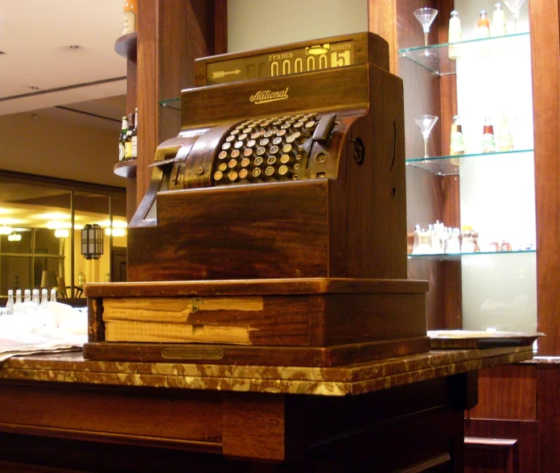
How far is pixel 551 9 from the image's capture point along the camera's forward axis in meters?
2.34

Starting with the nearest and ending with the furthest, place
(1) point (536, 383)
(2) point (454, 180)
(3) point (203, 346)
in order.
(3) point (203, 346) → (1) point (536, 383) → (2) point (454, 180)

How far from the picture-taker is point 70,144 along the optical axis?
8945 mm

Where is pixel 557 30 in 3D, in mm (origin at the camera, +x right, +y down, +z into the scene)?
(810, -600, 2334)

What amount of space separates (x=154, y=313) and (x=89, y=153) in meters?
8.47

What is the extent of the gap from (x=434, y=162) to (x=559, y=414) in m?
0.88

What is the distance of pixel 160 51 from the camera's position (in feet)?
9.28

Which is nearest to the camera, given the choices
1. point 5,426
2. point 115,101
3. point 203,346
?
point 203,346

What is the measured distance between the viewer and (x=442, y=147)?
2.74m

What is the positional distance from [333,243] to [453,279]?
1.78m

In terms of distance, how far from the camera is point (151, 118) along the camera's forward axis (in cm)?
286

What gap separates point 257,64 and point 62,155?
7917 millimetres

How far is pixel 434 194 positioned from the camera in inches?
106

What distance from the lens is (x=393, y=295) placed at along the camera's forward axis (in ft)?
3.62

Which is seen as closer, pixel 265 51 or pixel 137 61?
pixel 265 51

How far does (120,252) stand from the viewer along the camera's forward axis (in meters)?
10.1

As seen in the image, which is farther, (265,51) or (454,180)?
(454,180)

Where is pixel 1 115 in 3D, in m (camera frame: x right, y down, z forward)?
(-2.84, -1.23, 8.15)

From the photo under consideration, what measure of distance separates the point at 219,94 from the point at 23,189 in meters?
7.98

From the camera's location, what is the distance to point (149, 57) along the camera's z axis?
2846mm

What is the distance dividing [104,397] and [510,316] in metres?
1.81

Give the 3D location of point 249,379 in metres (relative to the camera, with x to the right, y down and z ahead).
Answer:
(-0.03, 0.16, 0.89)

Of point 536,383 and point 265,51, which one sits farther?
point 536,383
